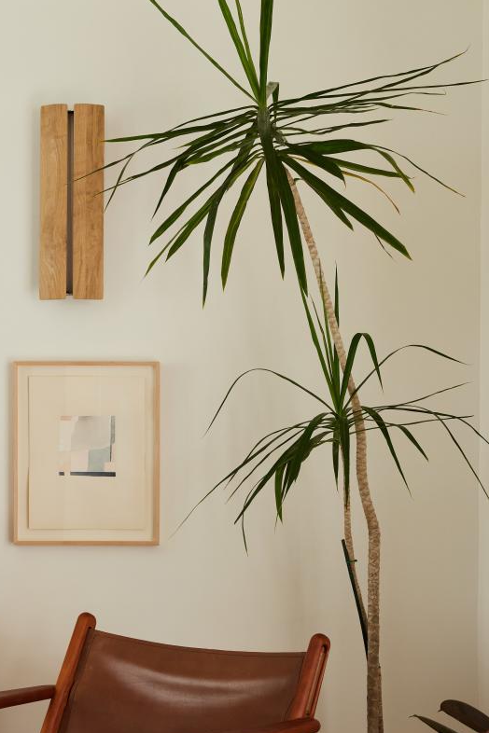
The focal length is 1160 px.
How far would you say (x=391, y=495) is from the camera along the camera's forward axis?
11.2 feet

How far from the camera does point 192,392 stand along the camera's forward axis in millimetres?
3420

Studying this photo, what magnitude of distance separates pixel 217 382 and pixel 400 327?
56 cm

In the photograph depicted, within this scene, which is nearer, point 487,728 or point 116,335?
point 487,728

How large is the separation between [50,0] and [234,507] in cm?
160

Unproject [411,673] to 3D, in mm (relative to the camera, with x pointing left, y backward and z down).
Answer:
(-484, -3369, 894)

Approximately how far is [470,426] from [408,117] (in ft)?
3.05

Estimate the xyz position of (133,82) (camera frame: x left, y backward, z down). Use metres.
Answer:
(0.33, -3.47, -0.84)

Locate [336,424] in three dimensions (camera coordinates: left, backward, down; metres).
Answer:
(-0.22, -2.79, 0.14)

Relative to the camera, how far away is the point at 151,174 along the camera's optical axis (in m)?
3.45

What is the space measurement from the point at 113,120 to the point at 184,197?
31 centimetres

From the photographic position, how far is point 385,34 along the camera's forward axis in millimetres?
3491

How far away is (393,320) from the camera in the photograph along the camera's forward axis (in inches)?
136

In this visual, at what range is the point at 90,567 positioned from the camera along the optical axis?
11.1 feet

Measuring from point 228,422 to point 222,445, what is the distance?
7 centimetres

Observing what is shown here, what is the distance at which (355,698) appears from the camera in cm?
336

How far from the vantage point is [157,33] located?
3.47m

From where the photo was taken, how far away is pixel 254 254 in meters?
3.44

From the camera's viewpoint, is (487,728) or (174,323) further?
(174,323)

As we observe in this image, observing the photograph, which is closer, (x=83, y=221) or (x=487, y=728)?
(x=487, y=728)

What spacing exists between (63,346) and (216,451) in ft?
1.79
